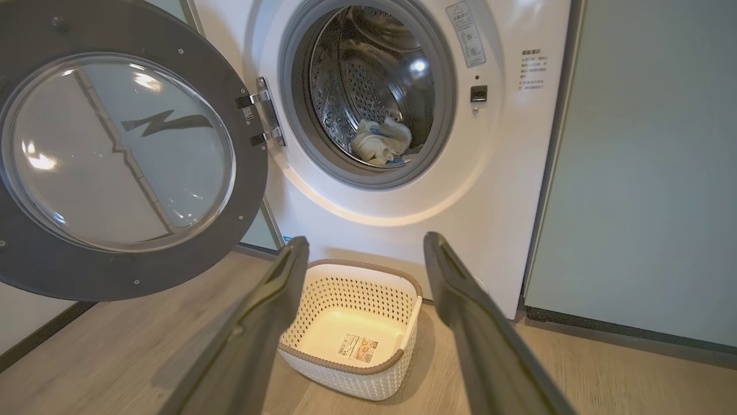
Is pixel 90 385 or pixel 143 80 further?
pixel 90 385

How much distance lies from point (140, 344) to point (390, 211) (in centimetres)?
77.0

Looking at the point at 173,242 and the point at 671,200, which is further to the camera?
the point at 173,242

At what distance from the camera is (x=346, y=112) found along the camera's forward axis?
0.83 m

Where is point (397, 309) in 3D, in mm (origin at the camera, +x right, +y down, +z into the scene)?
(69, 235, 646)

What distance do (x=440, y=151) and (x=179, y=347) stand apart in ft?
2.61

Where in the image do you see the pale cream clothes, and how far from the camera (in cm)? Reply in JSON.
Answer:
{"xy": [380, 141], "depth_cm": 68.5}

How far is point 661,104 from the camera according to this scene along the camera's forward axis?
1.024 ft

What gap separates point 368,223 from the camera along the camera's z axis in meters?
0.62

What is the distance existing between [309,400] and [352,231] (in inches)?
13.92

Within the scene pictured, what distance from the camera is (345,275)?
677 millimetres

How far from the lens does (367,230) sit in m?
0.64

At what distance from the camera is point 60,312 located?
0.85 metres

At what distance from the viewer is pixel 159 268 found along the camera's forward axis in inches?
19.05

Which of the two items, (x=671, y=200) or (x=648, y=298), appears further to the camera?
(x=648, y=298)

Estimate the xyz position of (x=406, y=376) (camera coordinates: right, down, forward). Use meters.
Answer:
(0.080, 0.343, 0.566)

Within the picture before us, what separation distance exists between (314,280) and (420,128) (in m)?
0.49

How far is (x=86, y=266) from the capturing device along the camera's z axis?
40.5cm
